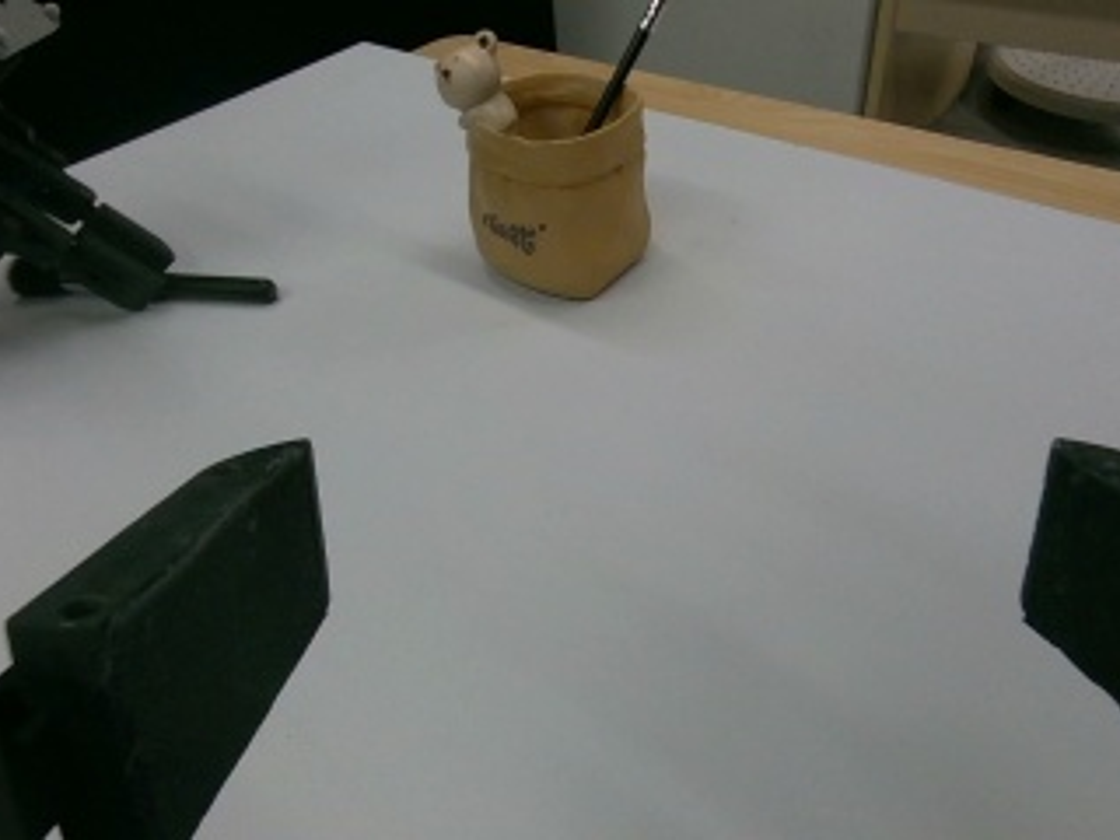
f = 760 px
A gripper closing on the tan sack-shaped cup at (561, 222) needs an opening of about 7.5 centimeters.
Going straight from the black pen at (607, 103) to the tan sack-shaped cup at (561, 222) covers 5.7 centimeters.
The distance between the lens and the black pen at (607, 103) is 32.8 centimeters.
